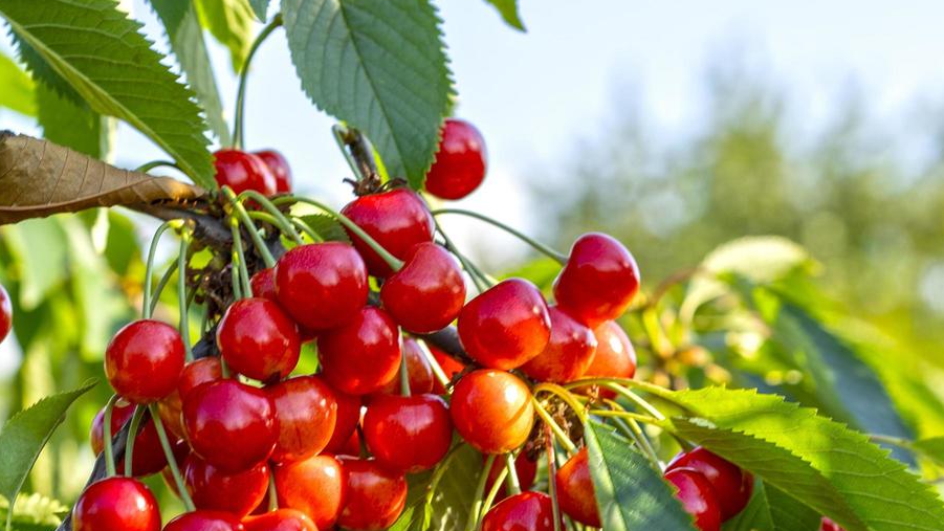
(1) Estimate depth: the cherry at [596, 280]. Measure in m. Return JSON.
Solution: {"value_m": 0.470}
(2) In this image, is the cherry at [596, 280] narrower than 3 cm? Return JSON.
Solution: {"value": true}
